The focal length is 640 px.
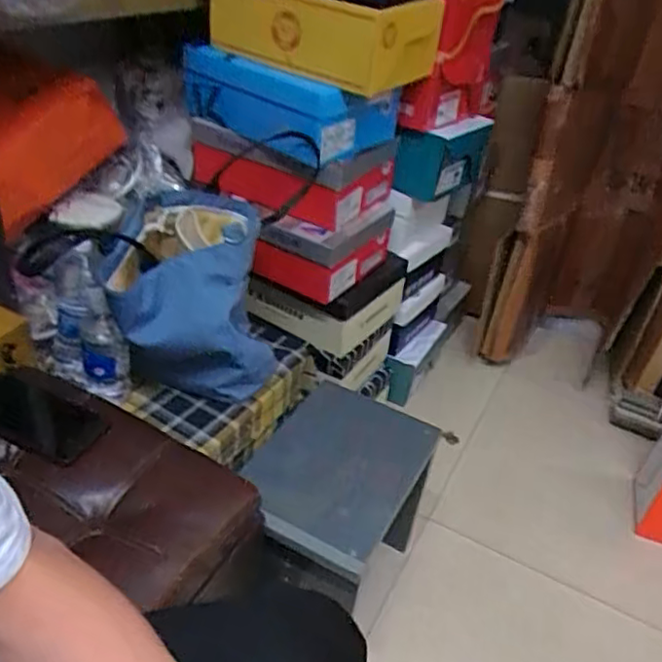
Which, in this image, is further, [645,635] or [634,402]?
[634,402]

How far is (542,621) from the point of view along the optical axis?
1034 mm

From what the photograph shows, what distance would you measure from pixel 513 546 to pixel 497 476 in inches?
6.78

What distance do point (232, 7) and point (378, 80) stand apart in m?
0.283

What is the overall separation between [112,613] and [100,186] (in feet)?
2.907

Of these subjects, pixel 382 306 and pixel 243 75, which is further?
pixel 382 306

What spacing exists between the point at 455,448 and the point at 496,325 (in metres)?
0.358

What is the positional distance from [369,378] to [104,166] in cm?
62.9

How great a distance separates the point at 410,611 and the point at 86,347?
0.633 m

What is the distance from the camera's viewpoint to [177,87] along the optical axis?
117.0 cm

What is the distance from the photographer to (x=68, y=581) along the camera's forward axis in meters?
0.353

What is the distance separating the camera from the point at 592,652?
0.995 m

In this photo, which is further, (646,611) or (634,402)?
(634,402)

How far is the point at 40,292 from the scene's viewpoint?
3.099 ft

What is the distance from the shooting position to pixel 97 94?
105.0cm

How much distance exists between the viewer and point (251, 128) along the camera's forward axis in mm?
1086

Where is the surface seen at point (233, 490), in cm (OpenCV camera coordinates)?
(-10.9, 17.8, 71.5)

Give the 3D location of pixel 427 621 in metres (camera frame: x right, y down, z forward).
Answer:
(0.150, 0.451, 0.994)

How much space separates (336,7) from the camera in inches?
35.37

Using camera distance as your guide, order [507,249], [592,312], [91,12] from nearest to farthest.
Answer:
1. [91,12]
2. [507,249]
3. [592,312]

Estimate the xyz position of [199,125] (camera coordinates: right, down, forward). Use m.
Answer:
(-0.240, -0.374, 1.163)

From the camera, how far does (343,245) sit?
1054 mm

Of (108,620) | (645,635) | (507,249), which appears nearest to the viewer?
(108,620)
